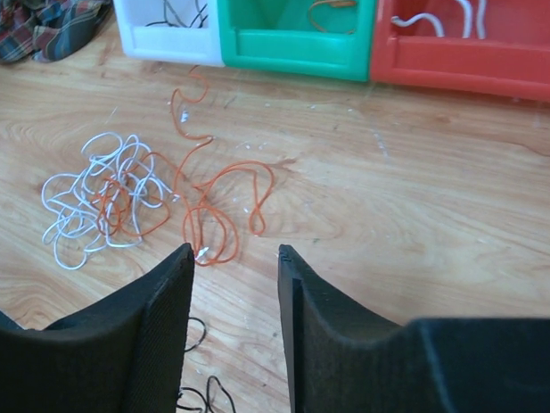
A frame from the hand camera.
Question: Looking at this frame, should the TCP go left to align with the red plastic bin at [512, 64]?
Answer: no

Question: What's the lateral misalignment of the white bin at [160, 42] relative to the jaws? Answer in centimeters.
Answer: 7.8 centimeters to the left to line up with the white bin at [160, 42].

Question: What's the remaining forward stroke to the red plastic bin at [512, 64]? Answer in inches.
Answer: The red plastic bin at [512, 64]: 4.5 inches.

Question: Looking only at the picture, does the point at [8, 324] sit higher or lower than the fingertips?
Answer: The point at [8, 324] is lower in the picture.

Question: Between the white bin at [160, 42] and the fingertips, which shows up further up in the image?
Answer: In the image, the white bin at [160, 42] appears further up.

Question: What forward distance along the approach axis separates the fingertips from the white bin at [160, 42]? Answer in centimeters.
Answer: Roughly 25.1 centimeters ahead of the tips.

